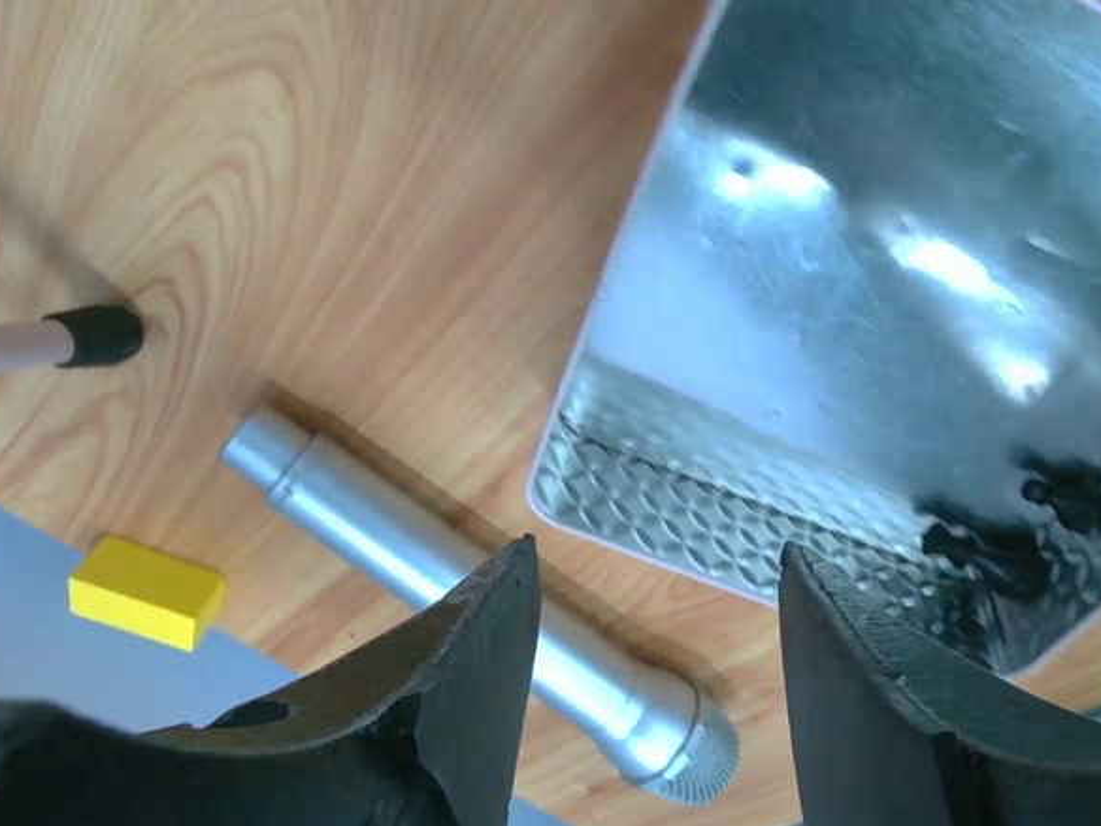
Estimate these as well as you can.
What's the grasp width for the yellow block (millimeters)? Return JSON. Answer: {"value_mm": 36}
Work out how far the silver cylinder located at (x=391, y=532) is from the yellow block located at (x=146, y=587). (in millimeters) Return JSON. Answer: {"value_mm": 127}
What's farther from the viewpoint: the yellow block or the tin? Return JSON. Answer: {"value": "yellow block"}
